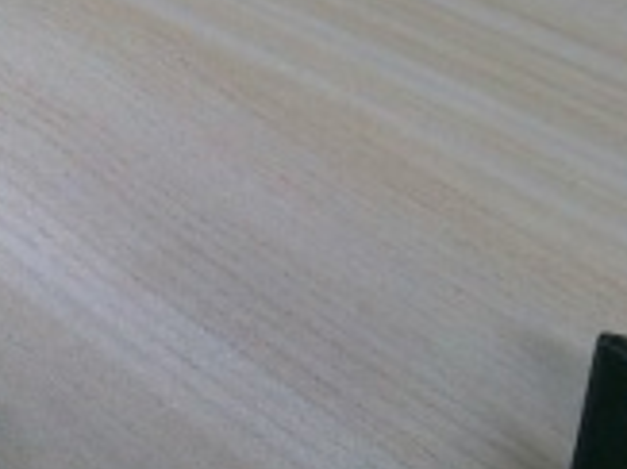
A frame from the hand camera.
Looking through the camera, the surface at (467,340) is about 12 cm away.
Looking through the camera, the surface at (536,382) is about 12 cm away.
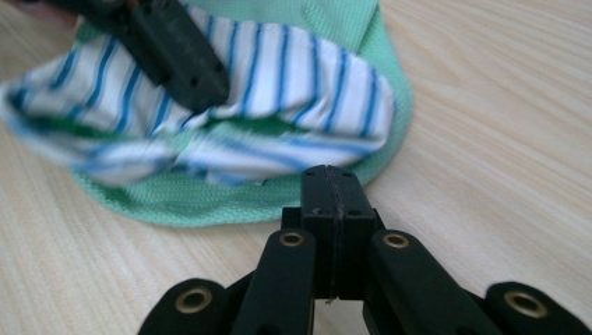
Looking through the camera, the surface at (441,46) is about 17 cm away.
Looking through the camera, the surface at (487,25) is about 18 cm away.
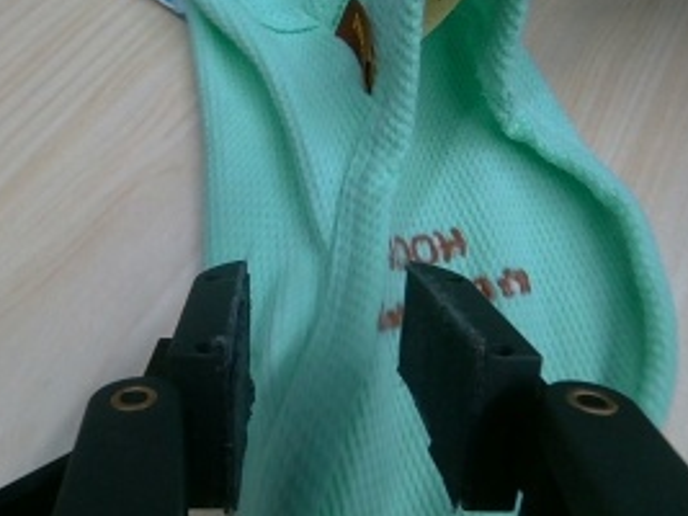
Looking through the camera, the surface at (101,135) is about 16 cm away.
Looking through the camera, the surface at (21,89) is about 17 cm away.
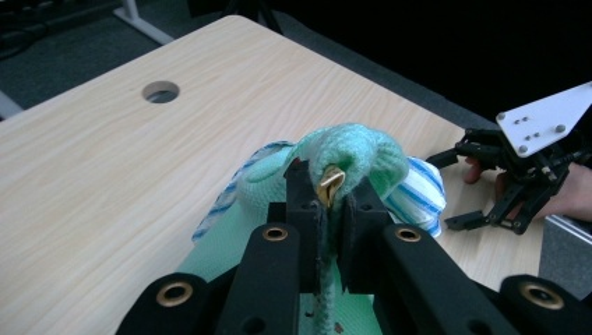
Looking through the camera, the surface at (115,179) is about 33 cm away.
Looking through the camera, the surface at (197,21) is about 172 cm away.
